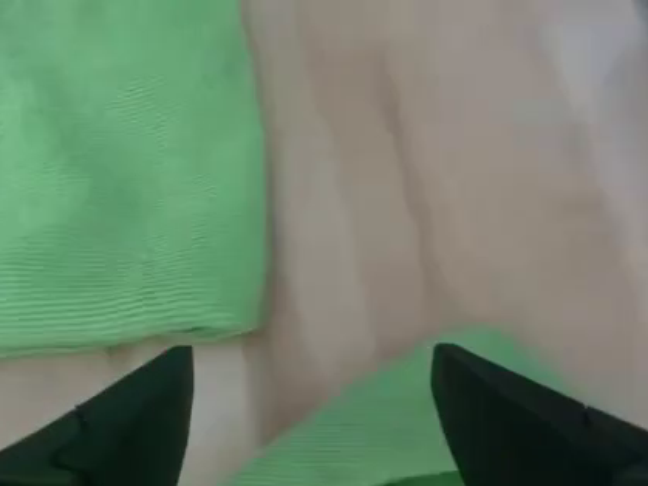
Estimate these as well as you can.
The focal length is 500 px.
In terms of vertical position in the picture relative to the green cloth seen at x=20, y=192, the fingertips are further down.
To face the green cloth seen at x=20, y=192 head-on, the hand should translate 103 millimetres left and 24 millimetres up.
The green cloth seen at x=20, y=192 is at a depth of 185 millimetres.
